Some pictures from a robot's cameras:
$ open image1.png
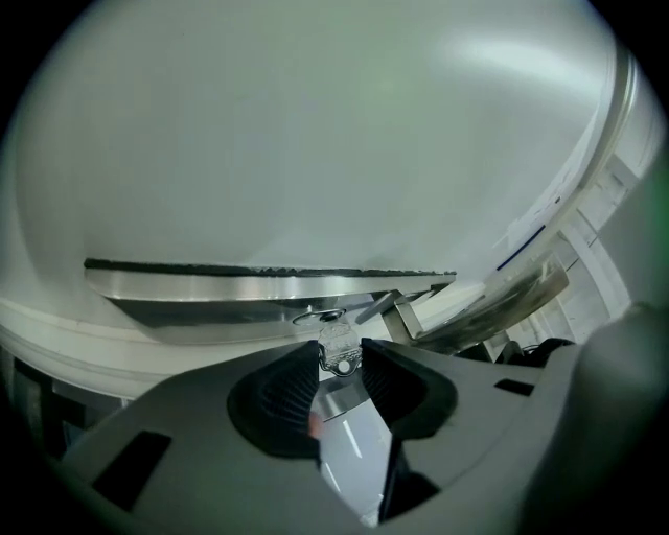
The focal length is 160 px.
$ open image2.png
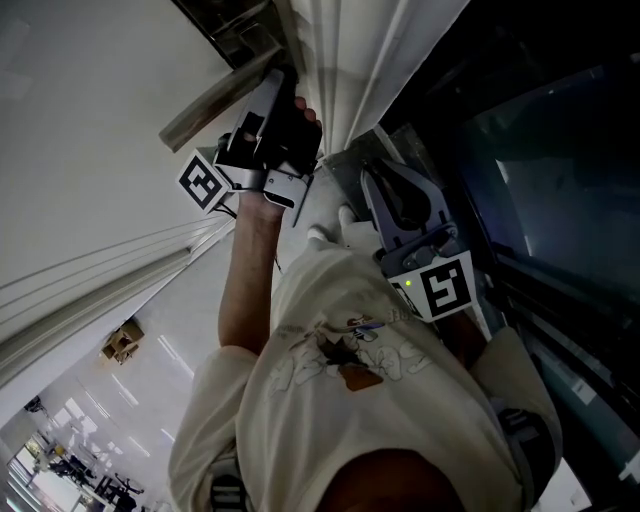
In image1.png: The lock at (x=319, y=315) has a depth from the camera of 0.11 metres.
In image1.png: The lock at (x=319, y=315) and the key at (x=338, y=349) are 0.03 metres apart.
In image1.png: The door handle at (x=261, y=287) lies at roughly 0.06 metres from the camera.
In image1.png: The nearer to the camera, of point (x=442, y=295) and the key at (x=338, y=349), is the key at (x=338, y=349).
